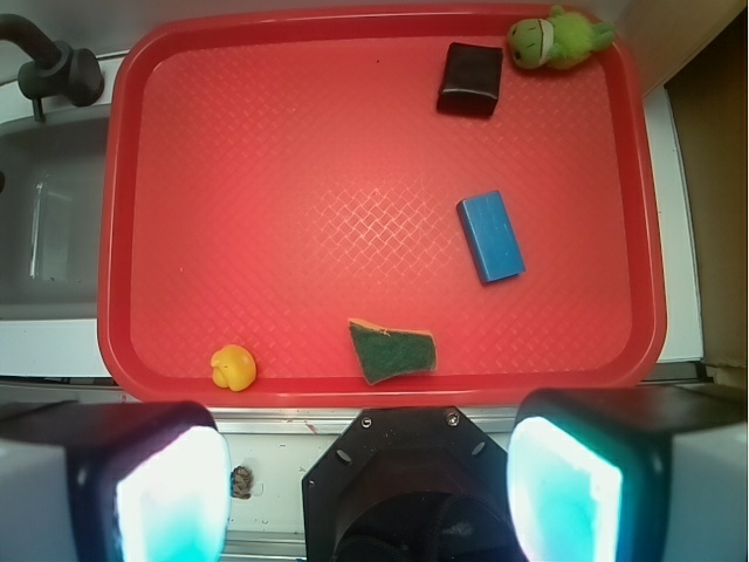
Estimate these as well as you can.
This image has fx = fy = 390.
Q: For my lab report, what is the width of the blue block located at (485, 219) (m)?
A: Looks like 0.032m.
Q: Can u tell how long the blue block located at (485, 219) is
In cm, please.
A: I'd guess 6.2cm.
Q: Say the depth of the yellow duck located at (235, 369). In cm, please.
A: The yellow duck located at (235, 369) sits about 26.8cm away.
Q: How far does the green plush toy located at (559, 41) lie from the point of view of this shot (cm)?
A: I'd say 28.3cm.
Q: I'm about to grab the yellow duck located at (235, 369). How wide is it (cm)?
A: 2.9cm, roughly.
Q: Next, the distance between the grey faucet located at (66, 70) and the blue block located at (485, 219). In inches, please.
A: The distance is about 14.5in.
